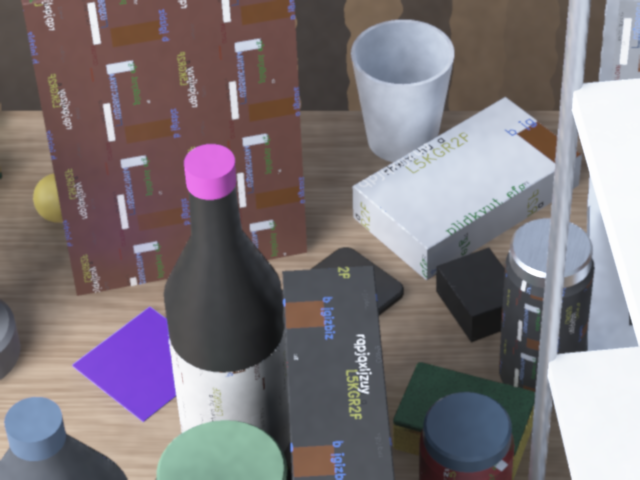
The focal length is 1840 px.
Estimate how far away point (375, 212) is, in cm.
144.8
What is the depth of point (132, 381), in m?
1.37
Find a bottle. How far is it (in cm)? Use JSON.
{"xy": [226, 311], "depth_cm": 114.8}
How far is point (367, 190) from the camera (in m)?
1.45
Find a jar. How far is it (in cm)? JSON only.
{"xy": [530, 300], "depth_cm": 126.4}
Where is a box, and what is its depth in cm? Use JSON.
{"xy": [461, 187], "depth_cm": 145.2}
